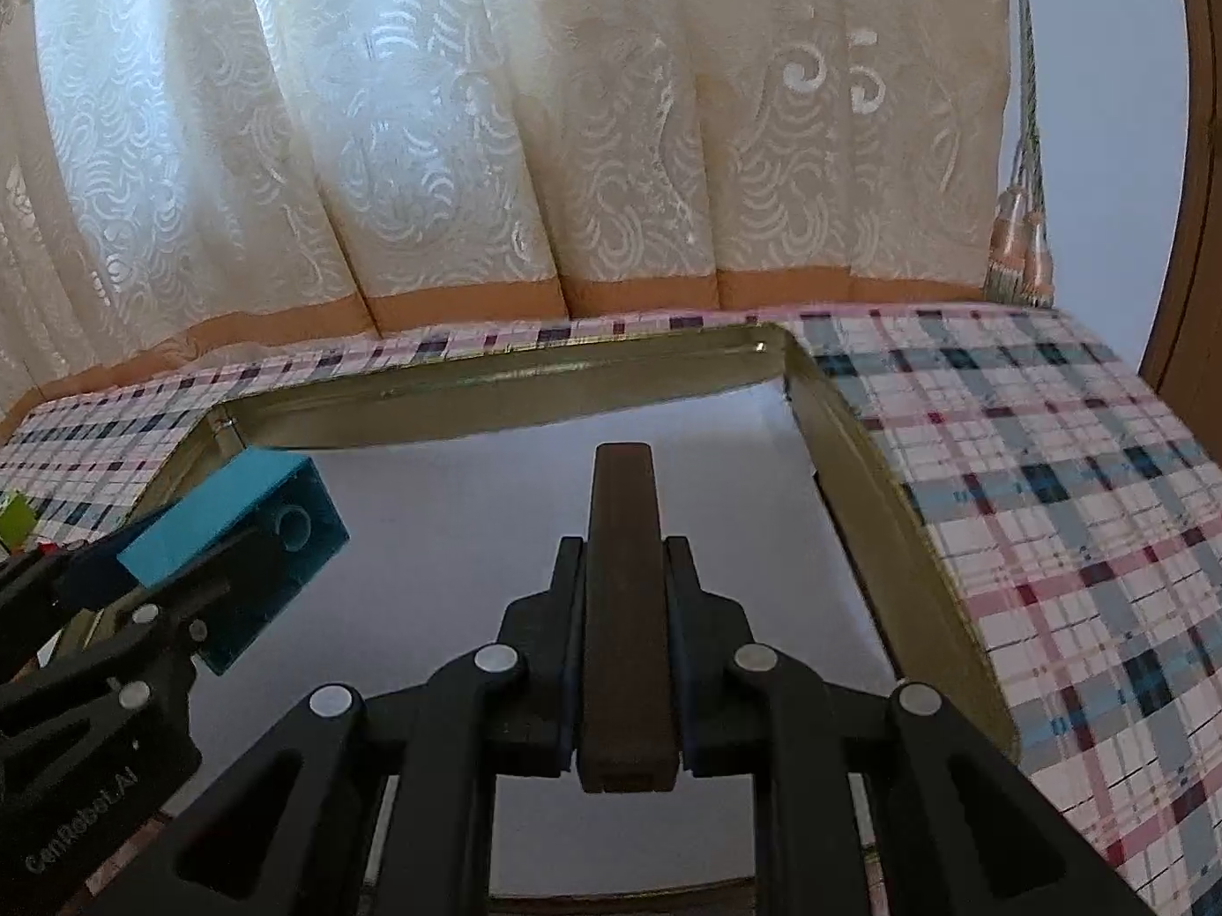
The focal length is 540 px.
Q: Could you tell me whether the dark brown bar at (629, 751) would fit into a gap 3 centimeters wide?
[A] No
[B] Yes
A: B
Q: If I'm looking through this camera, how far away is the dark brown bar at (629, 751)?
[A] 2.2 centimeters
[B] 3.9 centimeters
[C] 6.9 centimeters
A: C
